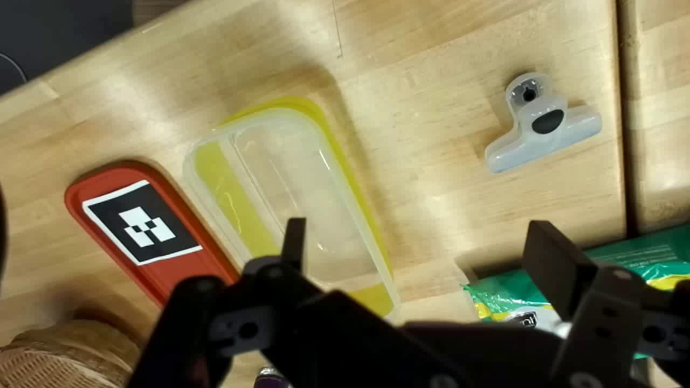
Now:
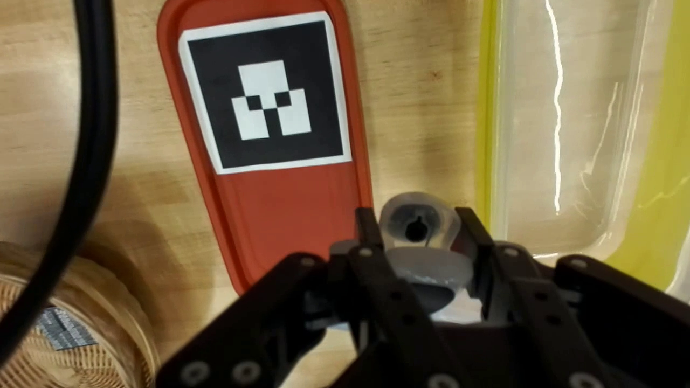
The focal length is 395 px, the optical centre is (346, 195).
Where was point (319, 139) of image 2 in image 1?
[182, 240]
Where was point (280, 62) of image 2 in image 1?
[139, 208]
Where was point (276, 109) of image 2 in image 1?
[149, 229]
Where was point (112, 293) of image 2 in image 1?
[101, 342]
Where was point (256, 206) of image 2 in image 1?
[167, 278]
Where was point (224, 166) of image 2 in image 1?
[139, 261]
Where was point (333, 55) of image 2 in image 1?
[165, 199]
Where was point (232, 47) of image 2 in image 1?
[110, 205]
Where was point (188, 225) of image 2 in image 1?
[137, 292]
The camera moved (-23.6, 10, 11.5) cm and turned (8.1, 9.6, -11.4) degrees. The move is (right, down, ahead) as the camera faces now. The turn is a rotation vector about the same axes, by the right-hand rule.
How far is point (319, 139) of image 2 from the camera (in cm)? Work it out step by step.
In image 1: (182, 240)
Lens distortion: small
Corrected for the turn = (182, 240) rotated by (-8.1, -9.6, 11.4) degrees = (81, 260)
Shift in x = 81 − 319 = -238 px
Pixels from centre = 81 − 346 = -265 px
Depth = (focal length × move right − pixels from centre × move ahead) ÷ shift = (395 × (-23.6) − (-265) × 11.5) ÷ (-238) = (-9322 − (-3047.5)) ÷ (-238) = -6274.5 ÷ (-238) = 26.4 cm
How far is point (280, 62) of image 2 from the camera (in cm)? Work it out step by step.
In image 1: (139, 208)
Lens distortion: small
Corrected for the turn = (139, 208) rotated by (-8.1, -9.6, 11.4) degrees = (40, 215)
Shift in x = 40 − 280 = -240 px
Pixels from centre = 40 − 346 = -306 px
Depth = (focal length × move right − pixels from centre × move ahead) ÷ shift = (395 × (-23.6) − (-306) × 11.5) ÷ (-240) = (-9322 − (-3519)) ÷ (-240) = -5803 ÷ (-240) = 24.2 cm
